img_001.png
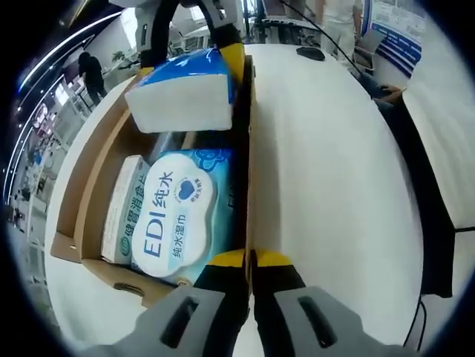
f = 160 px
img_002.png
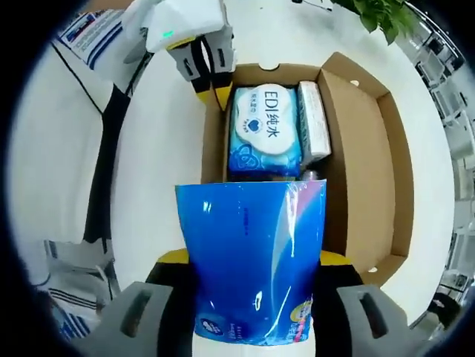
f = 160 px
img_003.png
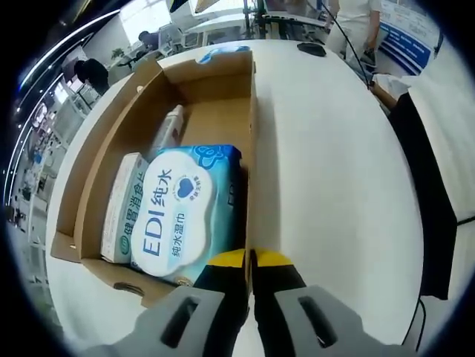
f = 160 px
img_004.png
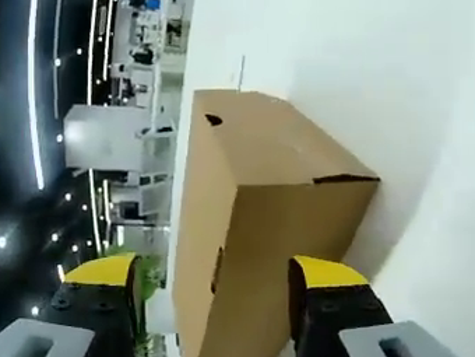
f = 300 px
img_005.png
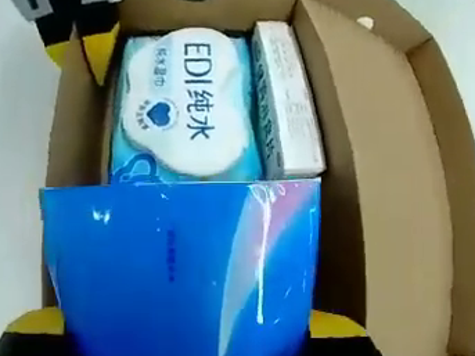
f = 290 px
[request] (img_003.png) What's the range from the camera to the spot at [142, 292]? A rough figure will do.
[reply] 3 inches
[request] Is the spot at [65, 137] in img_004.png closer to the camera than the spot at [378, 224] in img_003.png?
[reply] no
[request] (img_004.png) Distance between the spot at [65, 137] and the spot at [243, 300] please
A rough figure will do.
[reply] 225 inches
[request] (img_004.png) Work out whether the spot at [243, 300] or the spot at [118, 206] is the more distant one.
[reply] the spot at [118, 206]
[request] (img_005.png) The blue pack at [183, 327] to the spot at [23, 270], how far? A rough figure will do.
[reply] 7 inches
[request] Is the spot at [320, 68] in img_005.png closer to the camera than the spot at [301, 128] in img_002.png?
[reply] yes
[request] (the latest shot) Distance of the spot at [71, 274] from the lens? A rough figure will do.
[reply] 3 inches
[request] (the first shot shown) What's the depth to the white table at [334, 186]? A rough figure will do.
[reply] 7 inches
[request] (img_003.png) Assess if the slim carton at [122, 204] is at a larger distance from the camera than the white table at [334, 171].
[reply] no
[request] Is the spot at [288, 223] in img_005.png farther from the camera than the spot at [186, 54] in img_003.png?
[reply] no
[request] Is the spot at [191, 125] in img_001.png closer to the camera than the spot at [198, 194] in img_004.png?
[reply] yes
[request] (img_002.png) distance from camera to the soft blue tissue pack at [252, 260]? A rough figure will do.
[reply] 3 inches
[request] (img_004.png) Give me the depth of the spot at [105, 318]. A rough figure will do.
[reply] 3 inches
